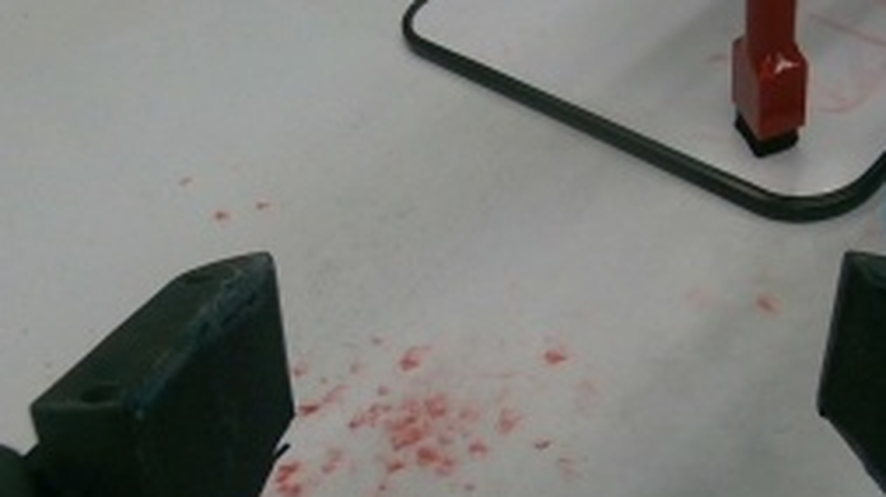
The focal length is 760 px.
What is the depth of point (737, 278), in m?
0.164
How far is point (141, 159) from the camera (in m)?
0.235
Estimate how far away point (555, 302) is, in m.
0.170
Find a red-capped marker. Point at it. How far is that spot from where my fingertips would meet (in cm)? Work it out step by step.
Where the fingertips would meet: pixel (552, 317), depth ≈ 10.8 cm
Red-capped marker: pixel (768, 85), depth ≈ 16.6 cm
Ahead = object depth - fingertip depth = 16.6 - 10.8 = 5.8 cm
Right of the fingertips ≈ 5.0 cm
Down from the fingertips ≈ -5.4 cm
Total distance = √(ahead² + right² + down²) = √(5.8² + 5.0² + (-5.4)²) = 9.4 cm
